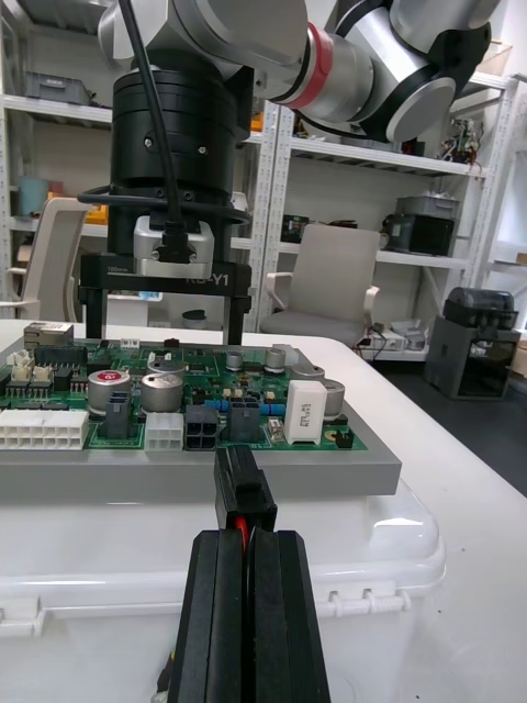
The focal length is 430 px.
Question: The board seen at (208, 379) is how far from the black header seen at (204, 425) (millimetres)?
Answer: 71 mm.

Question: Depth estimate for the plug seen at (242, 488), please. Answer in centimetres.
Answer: 11 cm.

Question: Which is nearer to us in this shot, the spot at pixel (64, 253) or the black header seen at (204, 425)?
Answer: The black header seen at (204, 425).

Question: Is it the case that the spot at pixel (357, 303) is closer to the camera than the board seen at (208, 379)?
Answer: No.

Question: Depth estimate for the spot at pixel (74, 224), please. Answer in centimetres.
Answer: 133 cm.

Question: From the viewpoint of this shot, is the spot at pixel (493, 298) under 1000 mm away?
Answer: No.

